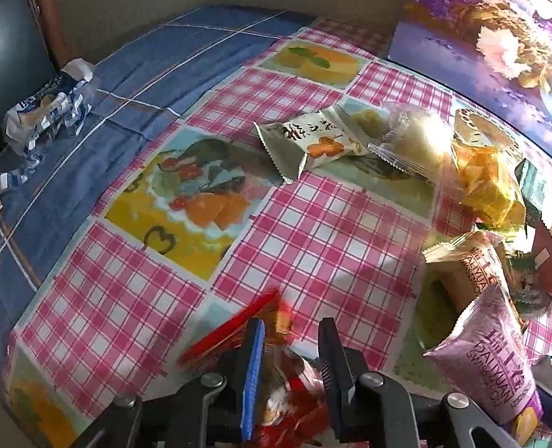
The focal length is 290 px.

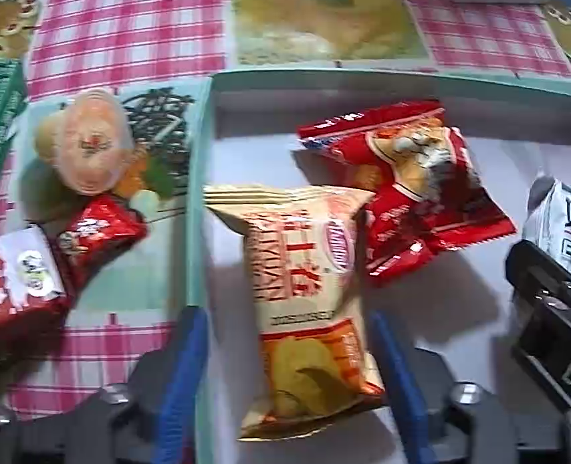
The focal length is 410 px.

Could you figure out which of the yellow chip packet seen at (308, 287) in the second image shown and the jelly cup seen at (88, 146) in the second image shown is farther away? The jelly cup
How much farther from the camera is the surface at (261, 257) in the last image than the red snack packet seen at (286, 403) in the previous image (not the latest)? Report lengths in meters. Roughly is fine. 0.03 m
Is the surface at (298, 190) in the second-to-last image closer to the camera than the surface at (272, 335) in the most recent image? No
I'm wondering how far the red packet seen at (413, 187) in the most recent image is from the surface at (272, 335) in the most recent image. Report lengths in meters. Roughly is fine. About 0.07 m
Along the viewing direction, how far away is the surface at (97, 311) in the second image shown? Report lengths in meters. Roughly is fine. About 0.17 m
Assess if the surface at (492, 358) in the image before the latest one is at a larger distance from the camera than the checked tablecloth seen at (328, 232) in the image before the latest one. No
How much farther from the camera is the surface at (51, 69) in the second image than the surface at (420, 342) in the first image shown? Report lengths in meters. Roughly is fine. 0.04 m
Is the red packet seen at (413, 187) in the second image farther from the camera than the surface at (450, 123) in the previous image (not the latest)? No
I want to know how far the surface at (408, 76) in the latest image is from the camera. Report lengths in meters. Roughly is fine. About 0.18 m
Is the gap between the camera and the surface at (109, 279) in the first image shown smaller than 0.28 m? Yes
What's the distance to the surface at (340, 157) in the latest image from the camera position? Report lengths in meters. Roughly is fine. About 0.17 m
